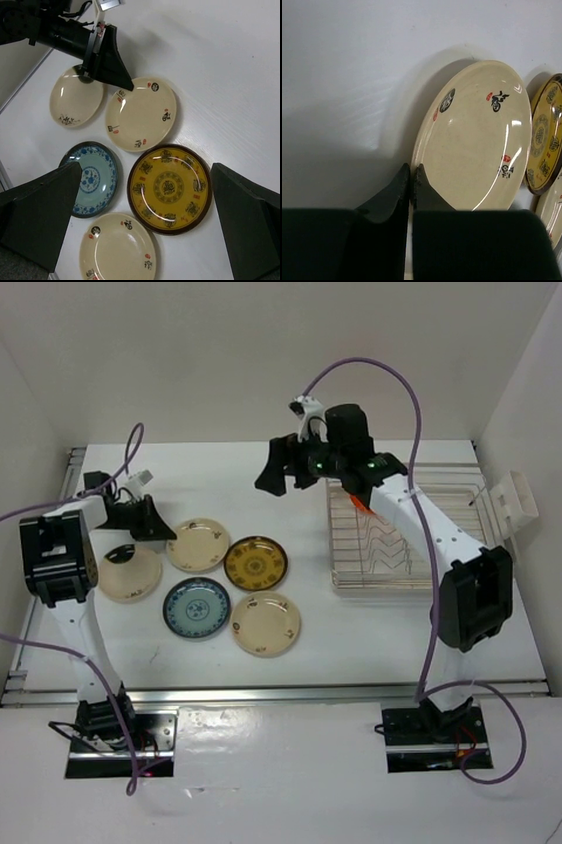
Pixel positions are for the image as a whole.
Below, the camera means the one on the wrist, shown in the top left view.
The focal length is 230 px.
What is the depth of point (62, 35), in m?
0.391
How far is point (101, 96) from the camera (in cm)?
49.8
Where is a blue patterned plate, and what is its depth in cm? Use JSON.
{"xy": [91, 178], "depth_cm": 46.0}
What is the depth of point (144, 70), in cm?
47.6
